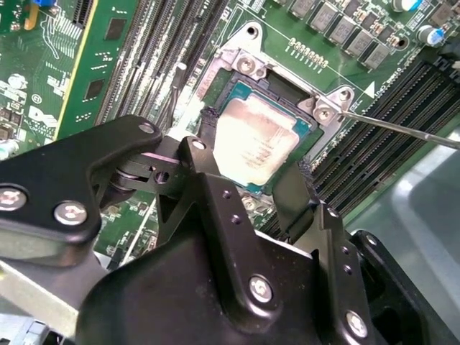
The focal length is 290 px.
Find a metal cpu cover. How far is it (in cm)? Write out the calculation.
Pixel: (259, 129)
Opposite edges: (220, 116), (287, 158)
Apparent size = sqrt((287 - 220)**2 + (158 - 116)**2) = 79 px
True size ~ 4.3 cm
Depth = focal length * true size / apparent size = 290 * 4.3 / 79 = 15.8 cm
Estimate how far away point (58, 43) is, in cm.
13.7
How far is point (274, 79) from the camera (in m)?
0.14
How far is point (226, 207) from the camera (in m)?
0.08
